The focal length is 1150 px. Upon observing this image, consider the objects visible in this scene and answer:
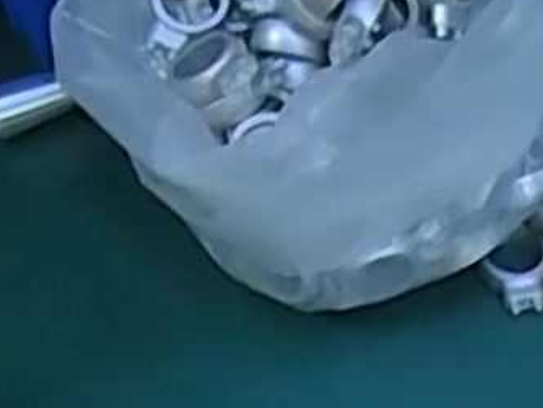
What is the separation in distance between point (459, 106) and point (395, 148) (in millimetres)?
23

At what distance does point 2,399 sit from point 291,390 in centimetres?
9.6

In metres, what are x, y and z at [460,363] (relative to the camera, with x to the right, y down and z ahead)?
(0.063, 0.053, 0.385)

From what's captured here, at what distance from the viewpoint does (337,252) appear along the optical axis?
350 millimetres

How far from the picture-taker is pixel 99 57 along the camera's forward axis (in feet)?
1.243

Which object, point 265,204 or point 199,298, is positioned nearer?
point 265,204

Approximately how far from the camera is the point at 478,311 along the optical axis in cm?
39.2

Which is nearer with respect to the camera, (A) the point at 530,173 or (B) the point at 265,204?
(B) the point at 265,204

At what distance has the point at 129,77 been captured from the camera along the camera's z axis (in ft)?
1.235

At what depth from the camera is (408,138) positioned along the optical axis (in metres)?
0.337

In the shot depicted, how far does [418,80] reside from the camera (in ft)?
1.087

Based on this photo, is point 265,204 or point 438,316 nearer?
point 265,204

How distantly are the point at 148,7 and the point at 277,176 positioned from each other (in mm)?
89

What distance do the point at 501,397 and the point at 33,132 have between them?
0.709 feet

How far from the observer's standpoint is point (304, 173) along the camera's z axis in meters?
0.336

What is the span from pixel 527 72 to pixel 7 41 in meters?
0.262

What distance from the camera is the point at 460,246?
370 mm

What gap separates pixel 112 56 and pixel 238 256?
8.2 centimetres

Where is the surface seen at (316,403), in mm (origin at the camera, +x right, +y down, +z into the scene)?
(15, 65, 381)

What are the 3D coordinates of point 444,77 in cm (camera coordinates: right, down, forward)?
(5.1, -3.7, 33.3)

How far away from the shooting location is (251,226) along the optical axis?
0.348m
